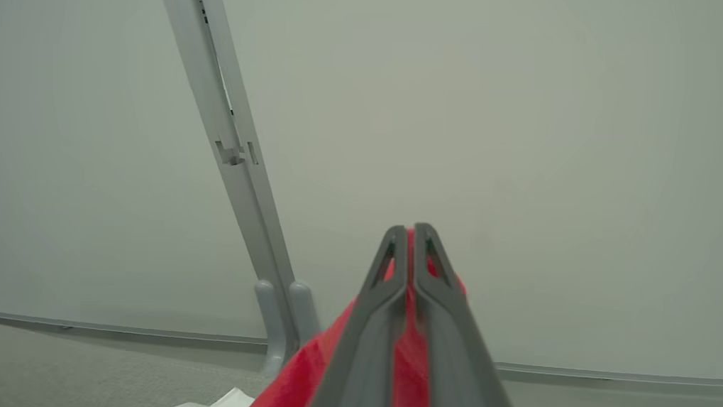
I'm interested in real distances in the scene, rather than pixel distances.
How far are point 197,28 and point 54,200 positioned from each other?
45.5cm

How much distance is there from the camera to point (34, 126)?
23.81 inches

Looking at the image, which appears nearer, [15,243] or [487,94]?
[487,94]

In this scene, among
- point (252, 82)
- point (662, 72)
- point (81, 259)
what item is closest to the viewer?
point (662, 72)

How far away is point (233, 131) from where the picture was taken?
52.0cm

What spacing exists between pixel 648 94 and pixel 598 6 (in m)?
0.116

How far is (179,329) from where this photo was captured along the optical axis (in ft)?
2.480

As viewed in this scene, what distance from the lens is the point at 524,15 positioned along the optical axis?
14.43 inches

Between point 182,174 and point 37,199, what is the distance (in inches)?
13.19

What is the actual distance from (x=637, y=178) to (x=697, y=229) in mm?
118

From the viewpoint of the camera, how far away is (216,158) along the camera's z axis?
54.7 centimetres

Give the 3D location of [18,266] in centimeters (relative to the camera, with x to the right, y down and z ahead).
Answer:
(-73.6, 13.6, 79.0)

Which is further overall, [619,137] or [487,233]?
[487,233]

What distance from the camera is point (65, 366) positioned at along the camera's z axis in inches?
15.03

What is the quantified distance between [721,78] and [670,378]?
488mm

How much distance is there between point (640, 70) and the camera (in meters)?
0.358

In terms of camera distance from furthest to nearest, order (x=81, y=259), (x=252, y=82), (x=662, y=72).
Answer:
(x=81, y=259)
(x=252, y=82)
(x=662, y=72)

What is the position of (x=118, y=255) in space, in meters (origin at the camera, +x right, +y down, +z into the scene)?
(-0.454, 0.098, 0.695)

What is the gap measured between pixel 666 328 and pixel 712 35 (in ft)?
1.388

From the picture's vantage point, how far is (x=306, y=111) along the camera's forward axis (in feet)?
1.573

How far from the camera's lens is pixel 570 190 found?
0.434 m

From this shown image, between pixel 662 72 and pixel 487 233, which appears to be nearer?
pixel 662 72

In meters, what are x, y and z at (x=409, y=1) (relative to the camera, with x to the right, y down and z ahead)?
(0.055, -0.227, 0.390)
